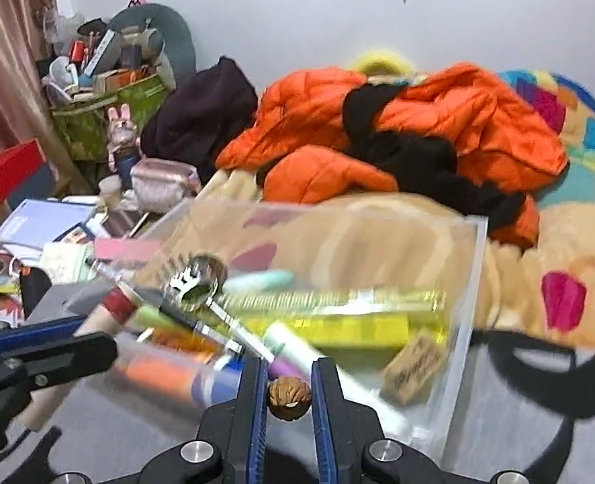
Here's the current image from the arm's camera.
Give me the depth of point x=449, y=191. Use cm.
58.4 cm
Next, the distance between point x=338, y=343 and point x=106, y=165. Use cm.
192.6 cm
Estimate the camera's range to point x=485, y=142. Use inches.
26.9 in
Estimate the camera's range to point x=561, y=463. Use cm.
16.9 cm
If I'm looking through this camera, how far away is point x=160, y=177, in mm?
973 mm
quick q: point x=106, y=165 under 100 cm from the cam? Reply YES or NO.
NO
